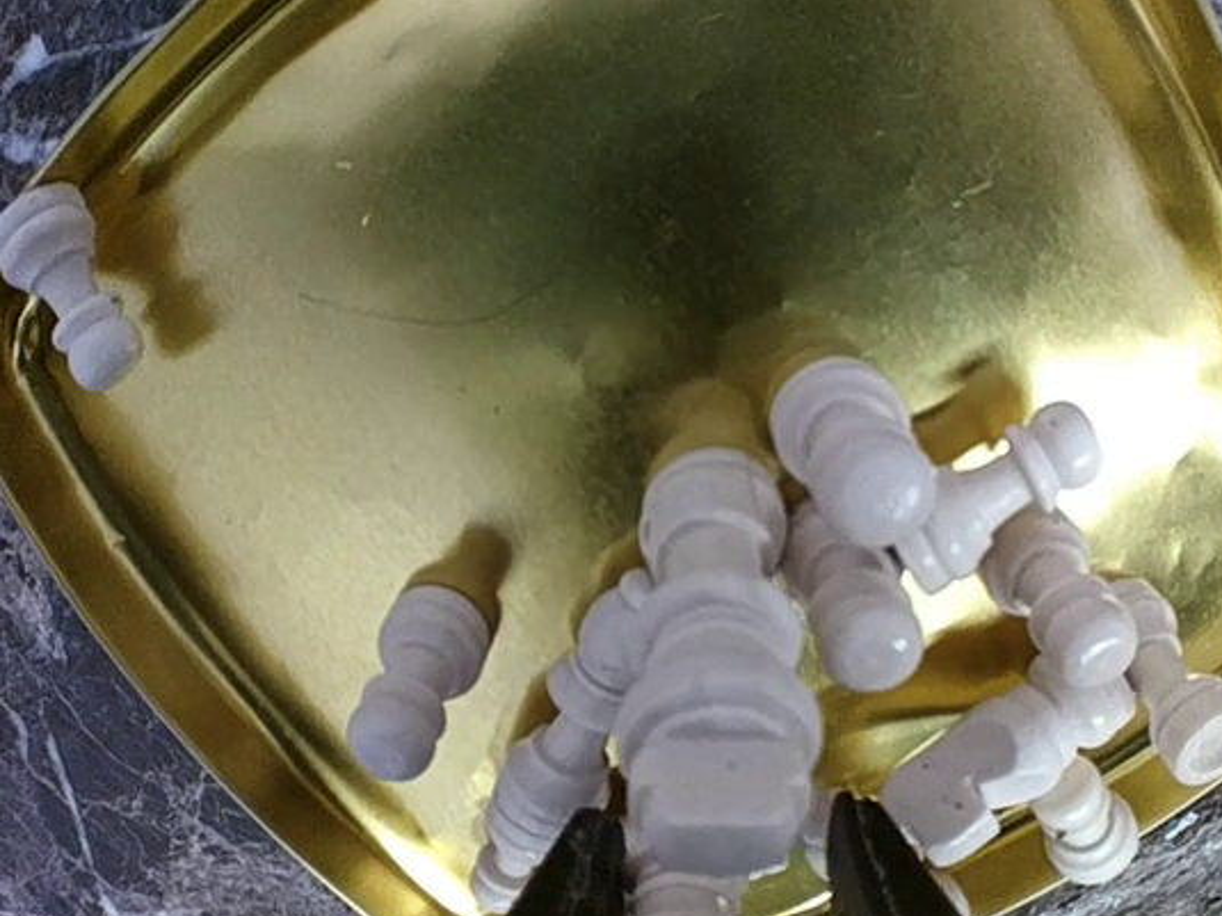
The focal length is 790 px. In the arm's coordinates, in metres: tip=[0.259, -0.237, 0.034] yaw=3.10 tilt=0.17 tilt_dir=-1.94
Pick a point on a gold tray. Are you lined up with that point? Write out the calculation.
Gold tray: at (448, 183)
Spot straight below the gripper: (721, 742)
Gap right in the image ~ -0.030 m
Gap up in the image ~ 0.082 m
Image right, in the arm's axes = (cos(yaw), sin(yaw)) = (cos(3.10), sin(3.10)) = (-0.999, 0.042)
Image up, in the arm's axes = (-sin(yaw), cos(yaw)) = (-0.042, -0.999)
Move = gap right * image right + gap up * image up = -0.030 * (-0.999, 0.042) + 0.082 * (-0.042, -0.999) = (0.027, -0.083) m
Target = tip + move = (0.259, -0.237) + (0.027, -0.083) = (0.286, -0.320) m
Distance to move = sqrt(0.027**2 + (-0.083)**2) = 0.087 m
Lined up (within 0.02 m)? 0.087 >= 0.02, so no
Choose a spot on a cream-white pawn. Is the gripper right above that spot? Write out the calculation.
Cream-white pawn: at (49, 225)
Spot straight below the gripper: (721, 742)
Gap right in the image ~ -0.090 m
Gap up in the image ~ 0.083 m
Image right, in the arm's axes = (cos(yaw), sin(yaw)) = (cos(3.10), sin(3.10)) = (-0.999, 0.042)
Image up, in the arm's axes = (-sin(yaw), cos(yaw)) = (-0.042, -0.999)
Move = gap right * image right + gap up * image up = -0.090 * (-0.999, 0.042) + 0.083 * (-0.042, -0.999) = (0.086, -0.087) m
Target = tip + move = (0.259, -0.237) + (0.086, -0.087) = (0.345, -0.324) m
Distance to move = sqrt(0.086**2 + (-0.087)**2) = 0.122 m
Lined up (within 0.02 m)? 0.122 >= 0.02, so no
